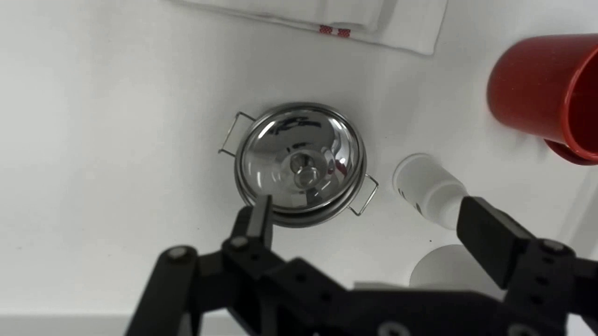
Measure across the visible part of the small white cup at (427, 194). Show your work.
True size ~ 3.8 cm
Endpoints: (416, 208), (448, 172)
Size in the image = sqrt((448 - 416)**2 + (208 - 172)**2) = 48 px
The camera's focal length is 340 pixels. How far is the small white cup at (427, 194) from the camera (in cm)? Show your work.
Depth = focal length * true size / size in the image = 340 * 3.8 / 48 = 26.9 cm
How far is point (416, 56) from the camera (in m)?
0.271
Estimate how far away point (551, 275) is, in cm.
9.5
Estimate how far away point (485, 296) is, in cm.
9.5
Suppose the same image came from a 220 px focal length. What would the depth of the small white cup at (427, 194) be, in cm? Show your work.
Depth = focal length * true size / size in the image = 220 * 3.8 / 48 = 17.4 cm
